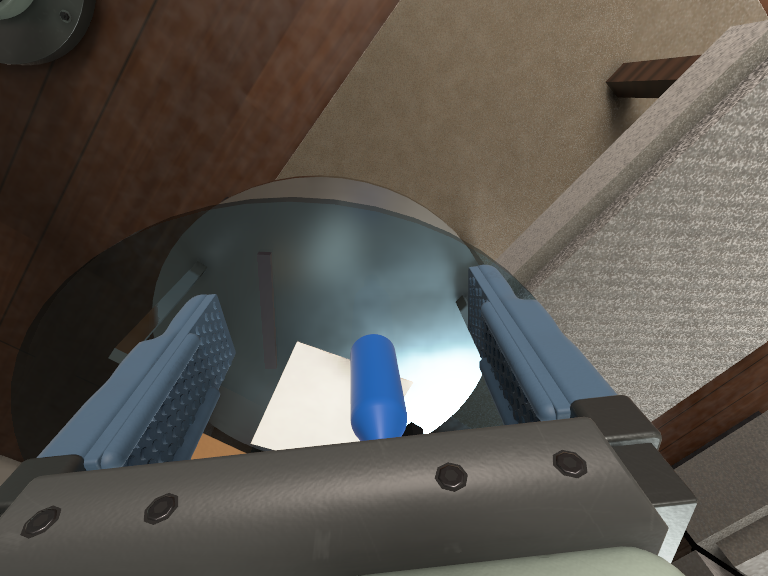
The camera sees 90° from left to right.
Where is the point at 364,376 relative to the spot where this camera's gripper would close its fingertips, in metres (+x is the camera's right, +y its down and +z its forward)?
(-0.009, 0.099, 0.319)

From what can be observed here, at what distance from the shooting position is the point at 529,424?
2.56 inches

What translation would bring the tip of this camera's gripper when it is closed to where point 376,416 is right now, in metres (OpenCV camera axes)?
(0.006, 0.130, 0.265)

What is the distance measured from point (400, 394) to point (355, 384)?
5.7 cm

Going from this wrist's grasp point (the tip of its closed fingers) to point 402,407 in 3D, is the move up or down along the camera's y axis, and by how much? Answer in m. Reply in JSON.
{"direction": "down", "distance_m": 0.126}

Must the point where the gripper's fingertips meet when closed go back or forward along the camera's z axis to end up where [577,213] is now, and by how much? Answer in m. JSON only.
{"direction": "forward", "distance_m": 0.645}

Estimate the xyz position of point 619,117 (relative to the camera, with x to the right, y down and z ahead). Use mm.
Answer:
(684, -495, 1123)

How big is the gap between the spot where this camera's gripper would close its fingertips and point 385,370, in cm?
34.1

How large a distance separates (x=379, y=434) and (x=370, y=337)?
0.165m

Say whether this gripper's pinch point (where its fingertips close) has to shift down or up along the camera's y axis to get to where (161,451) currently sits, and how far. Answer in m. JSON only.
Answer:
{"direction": "down", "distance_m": 0.034}

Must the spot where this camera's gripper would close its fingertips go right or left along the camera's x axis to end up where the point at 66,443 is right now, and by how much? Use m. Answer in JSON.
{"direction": "left", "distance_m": 0.054}

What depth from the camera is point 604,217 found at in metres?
0.784

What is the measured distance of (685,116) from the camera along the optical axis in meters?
0.723

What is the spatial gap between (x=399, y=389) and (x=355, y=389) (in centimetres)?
5.3

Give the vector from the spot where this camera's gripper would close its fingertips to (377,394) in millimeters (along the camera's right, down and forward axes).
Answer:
(7, 111, 284)

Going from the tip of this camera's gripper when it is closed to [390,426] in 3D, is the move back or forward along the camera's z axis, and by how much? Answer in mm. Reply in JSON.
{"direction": "forward", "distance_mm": 261}

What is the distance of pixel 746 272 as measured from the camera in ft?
2.748

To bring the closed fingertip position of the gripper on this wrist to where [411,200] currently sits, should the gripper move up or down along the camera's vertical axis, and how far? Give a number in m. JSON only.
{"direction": "up", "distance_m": 0.199}

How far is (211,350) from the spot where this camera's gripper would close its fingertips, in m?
0.051

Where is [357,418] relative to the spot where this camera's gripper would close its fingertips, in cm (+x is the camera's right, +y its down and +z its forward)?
(-1.5, 13.5, 27.5)
